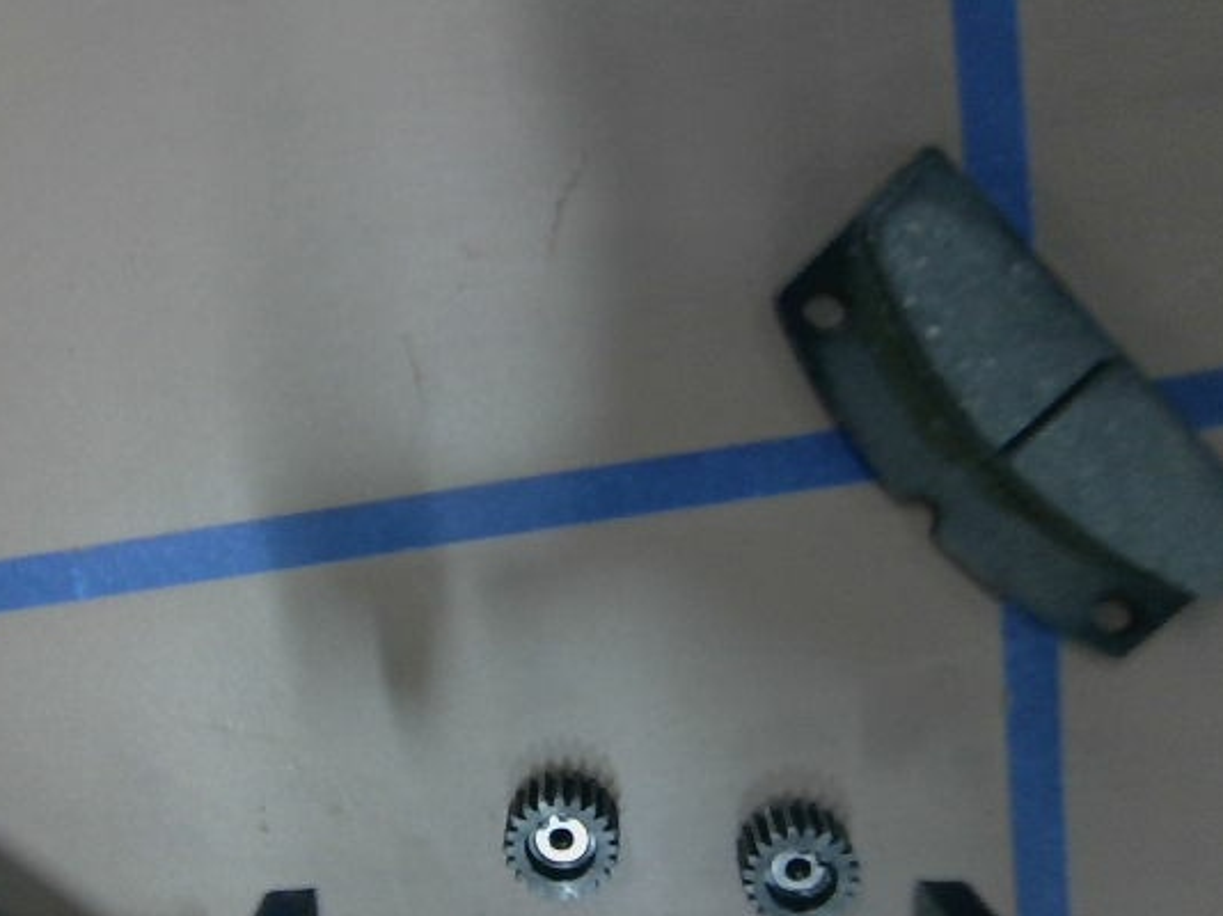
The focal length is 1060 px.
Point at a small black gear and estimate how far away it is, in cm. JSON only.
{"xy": [559, 841], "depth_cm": 20.4}
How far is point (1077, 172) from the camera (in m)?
0.172
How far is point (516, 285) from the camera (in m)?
0.182
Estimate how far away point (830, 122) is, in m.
0.172
